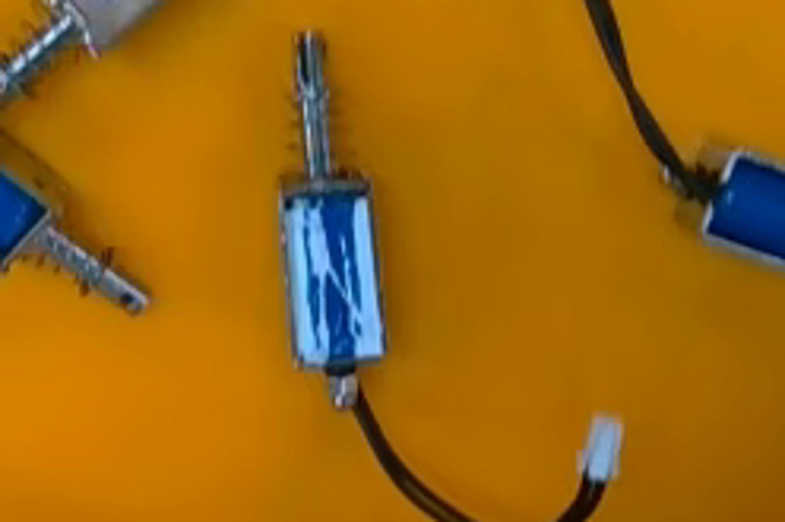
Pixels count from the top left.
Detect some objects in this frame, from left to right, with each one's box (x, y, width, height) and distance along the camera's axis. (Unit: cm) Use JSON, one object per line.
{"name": "silver metal cylinder", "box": [32, 225, 117, 91], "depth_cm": 20.6}
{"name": "blue solenoid", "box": [282, 32, 104, 376], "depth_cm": 19.8}
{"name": "silver metal cylinder", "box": [294, 32, 38, 148], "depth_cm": 19.5}
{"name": "silver metal cylinder", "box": [326, 370, 35, 41], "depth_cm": 21.0}

